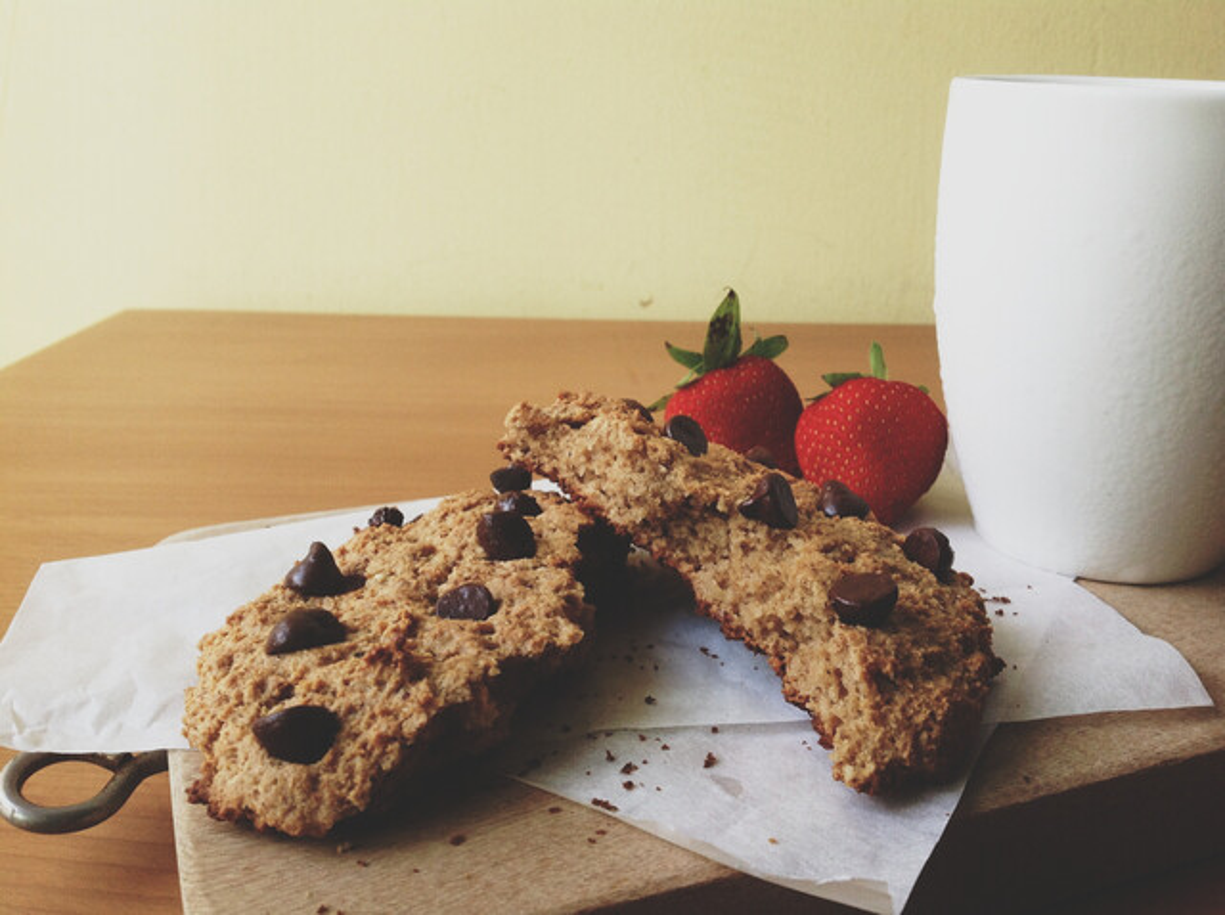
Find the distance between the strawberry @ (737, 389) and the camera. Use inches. 15.4 inches
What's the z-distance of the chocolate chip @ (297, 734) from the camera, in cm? 27.1 centimeters
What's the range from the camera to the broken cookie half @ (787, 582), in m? 0.300 meters
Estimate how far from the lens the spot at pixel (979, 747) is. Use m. 0.294 meters
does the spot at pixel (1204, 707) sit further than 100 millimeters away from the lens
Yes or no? yes
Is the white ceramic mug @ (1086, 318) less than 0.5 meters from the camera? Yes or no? yes
